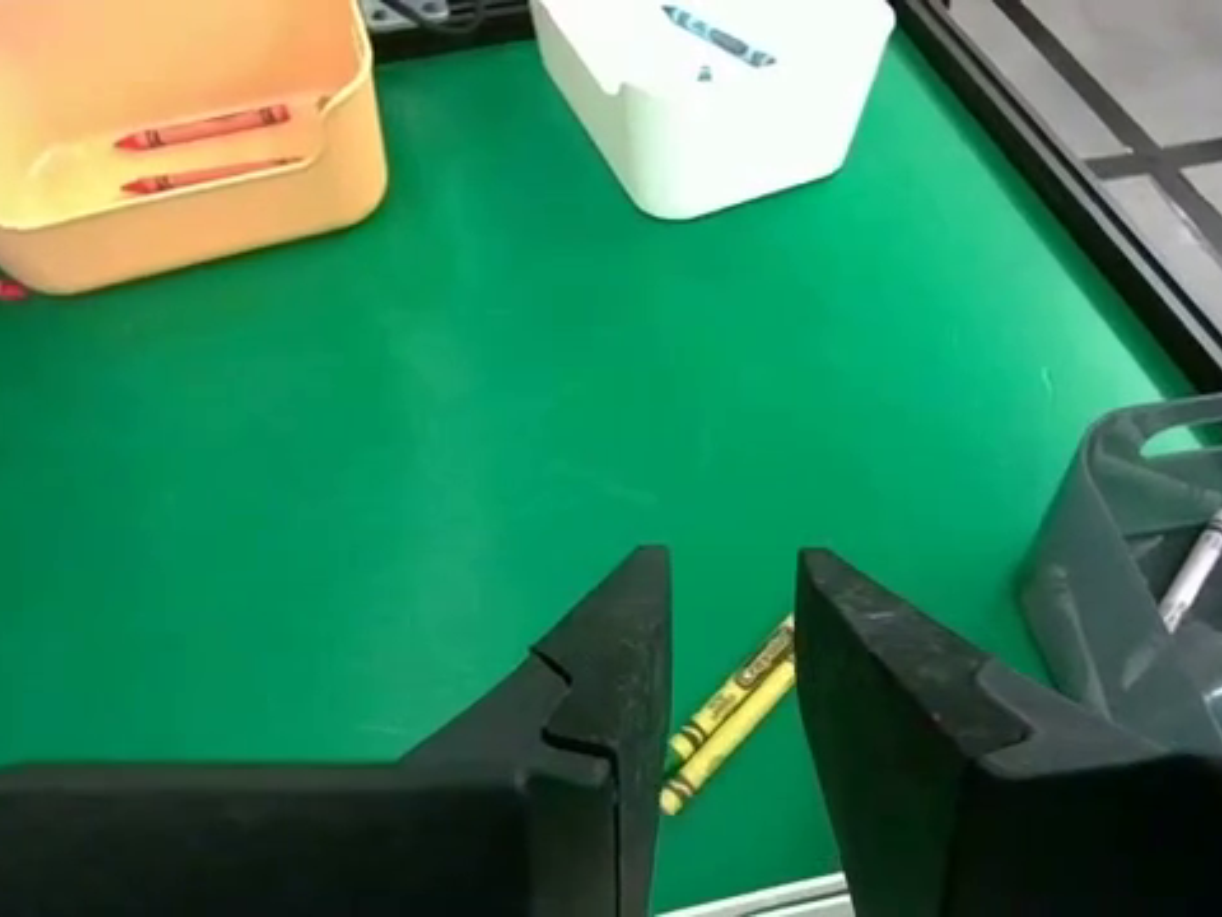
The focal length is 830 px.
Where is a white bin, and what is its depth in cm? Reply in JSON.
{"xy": [716, 131], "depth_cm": 38.4}
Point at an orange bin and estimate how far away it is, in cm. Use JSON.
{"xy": [26, 80], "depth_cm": 40.9}
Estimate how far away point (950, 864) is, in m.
0.063
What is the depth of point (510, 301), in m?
0.395
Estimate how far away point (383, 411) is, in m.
0.358
